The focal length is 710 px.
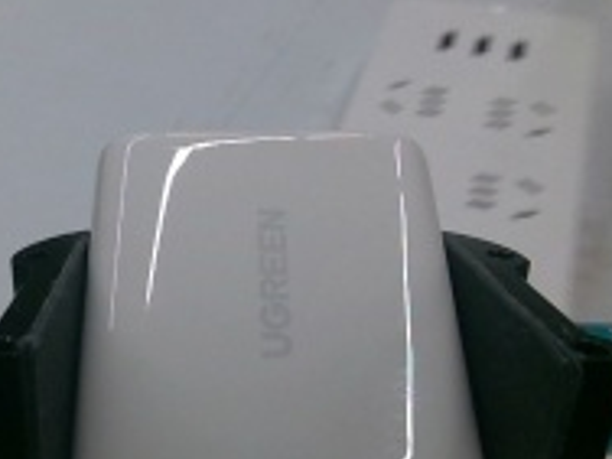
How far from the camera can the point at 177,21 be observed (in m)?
0.378

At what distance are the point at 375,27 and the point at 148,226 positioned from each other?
0.295m

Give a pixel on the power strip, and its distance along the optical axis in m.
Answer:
[486, 118], 0.282 m

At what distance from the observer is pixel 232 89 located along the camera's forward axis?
34.1 centimetres

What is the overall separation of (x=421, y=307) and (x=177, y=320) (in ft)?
0.108

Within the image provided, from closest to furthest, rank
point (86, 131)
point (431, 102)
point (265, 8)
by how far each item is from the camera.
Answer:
point (431, 102) < point (86, 131) < point (265, 8)

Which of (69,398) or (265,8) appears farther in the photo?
(265,8)

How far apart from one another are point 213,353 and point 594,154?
0.260 m

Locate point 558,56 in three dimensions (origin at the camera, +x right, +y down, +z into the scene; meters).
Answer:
(0.099, -0.068, 0.307)

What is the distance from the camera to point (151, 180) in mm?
108

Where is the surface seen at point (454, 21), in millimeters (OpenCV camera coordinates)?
(62, -89, 323)

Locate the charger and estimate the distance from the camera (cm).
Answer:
[258,330], 9.4 cm

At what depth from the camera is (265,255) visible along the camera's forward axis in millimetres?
100

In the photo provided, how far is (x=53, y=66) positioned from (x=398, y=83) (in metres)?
0.177

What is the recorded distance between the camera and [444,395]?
92 mm

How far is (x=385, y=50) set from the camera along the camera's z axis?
1.017ft

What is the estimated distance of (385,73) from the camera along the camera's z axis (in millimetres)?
299

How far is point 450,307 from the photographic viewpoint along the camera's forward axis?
100 millimetres

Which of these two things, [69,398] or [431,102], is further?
[431,102]
